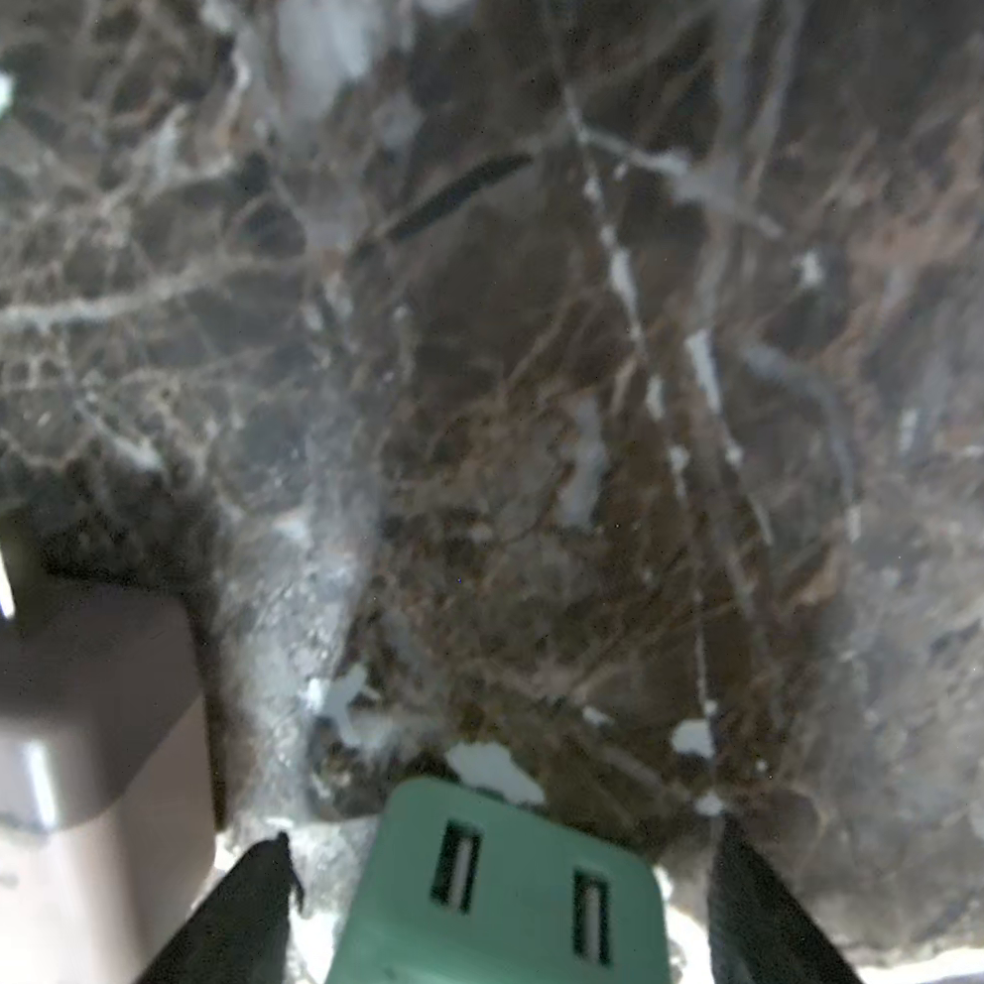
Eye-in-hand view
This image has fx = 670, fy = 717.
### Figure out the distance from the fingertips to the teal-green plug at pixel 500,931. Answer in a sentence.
The teal-green plug at pixel 500,931 sits 17 mm from the gripper's fingertips.

